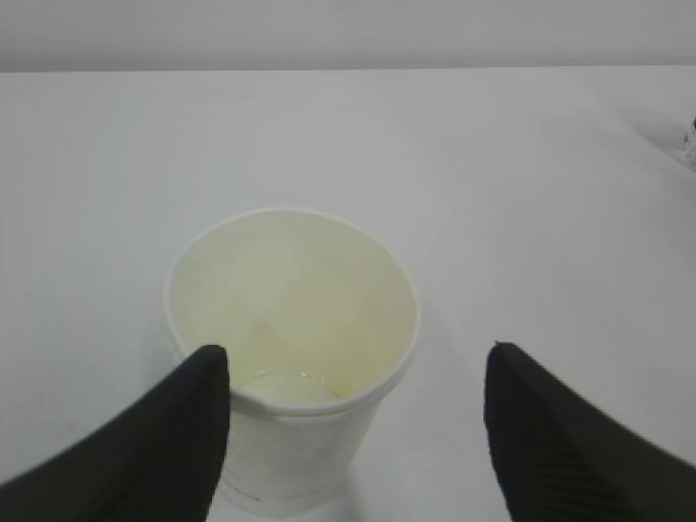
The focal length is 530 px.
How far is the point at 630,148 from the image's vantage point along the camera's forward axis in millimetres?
420

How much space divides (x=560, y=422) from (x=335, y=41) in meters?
0.448

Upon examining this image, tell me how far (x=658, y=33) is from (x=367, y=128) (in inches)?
15.18

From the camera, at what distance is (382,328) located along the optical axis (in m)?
0.166

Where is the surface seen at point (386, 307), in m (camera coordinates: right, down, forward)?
(0.012, 0.019, 0.162)

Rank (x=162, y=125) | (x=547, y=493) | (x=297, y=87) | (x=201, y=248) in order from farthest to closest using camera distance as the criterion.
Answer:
1. (x=297, y=87)
2. (x=162, y=125)
3. (x=201, y=248)
4. (x=547, y=493)

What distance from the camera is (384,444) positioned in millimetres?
203

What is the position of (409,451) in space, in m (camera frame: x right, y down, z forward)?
(0.023, 0.078, 0.202)

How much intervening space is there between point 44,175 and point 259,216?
0.202 m

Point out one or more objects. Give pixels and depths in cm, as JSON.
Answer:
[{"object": "paper cup", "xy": [291, 359], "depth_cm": 21.3}]

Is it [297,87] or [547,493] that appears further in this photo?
[297,87]

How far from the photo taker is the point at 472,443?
0.682 ft

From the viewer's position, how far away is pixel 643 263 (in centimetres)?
30.9

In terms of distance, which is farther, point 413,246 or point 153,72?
point 153,72

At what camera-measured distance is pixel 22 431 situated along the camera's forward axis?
19.0 cm

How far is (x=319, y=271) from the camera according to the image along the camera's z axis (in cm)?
17.9

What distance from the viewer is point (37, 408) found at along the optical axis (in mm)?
197

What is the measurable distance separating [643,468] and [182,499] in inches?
2.78
